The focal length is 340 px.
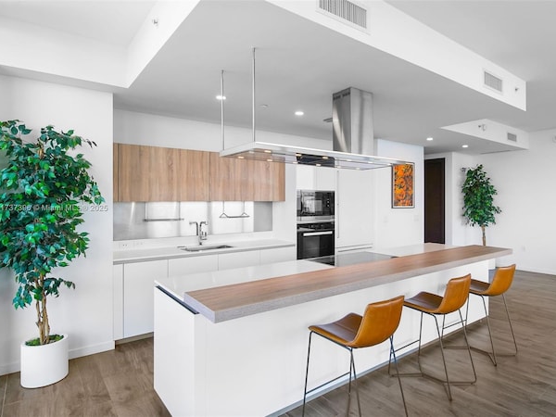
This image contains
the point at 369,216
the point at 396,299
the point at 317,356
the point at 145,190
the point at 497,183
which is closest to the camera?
the point at 396,299

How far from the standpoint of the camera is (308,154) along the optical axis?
8.85 feet

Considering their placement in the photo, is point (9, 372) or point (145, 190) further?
point (145, 190)

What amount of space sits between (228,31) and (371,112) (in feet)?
5.43

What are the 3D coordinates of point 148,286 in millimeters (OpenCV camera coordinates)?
(-1360, 825, 3598)

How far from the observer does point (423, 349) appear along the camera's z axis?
10.8 feet

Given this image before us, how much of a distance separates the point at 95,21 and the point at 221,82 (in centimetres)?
105

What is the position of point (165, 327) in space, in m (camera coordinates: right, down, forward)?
(-0.75, 0.80, 2.29)

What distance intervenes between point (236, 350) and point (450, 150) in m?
6.61

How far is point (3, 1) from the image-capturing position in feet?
8.12

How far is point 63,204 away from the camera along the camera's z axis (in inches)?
108

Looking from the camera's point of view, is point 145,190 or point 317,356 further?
point 145,190

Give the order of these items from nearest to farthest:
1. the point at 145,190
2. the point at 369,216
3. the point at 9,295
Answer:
the point at 9,295
the point at 145,190
the point at 369,216

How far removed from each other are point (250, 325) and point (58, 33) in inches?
113

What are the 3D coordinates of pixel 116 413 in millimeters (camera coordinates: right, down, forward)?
(-1119, 1422, 2371)

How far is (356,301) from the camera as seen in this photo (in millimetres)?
2723

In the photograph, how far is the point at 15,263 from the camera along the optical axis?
8.64 feet

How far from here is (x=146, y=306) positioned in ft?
11.8

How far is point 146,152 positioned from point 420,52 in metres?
2.91

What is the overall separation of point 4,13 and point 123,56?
0.86 metres

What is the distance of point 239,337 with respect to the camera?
210 centimetres

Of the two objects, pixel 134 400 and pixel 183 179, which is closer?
pixel 134 400

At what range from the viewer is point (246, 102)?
3.68 metres
